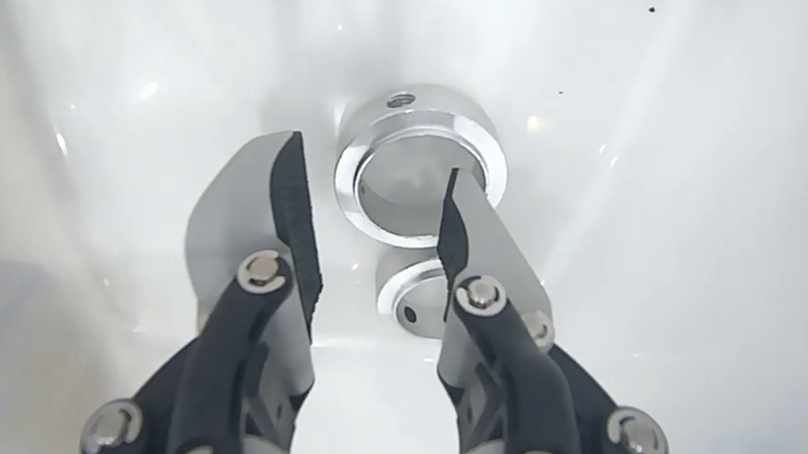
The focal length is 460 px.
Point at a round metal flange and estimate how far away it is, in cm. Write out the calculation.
Pixel: (403, 143)
Endpoints: (343, 211), (487, 118)
Size in pixels = sqrt((487 - 343)^2 + (211 - 118)^2) = 171 px
Physical size: about 4.8 cm
Distance = focal length * physical size / size in pixels = 460 * 4.8 / 171 = 12.9 cm
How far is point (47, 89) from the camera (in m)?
0.130
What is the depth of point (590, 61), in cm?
12.4
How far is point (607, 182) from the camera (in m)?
0.147
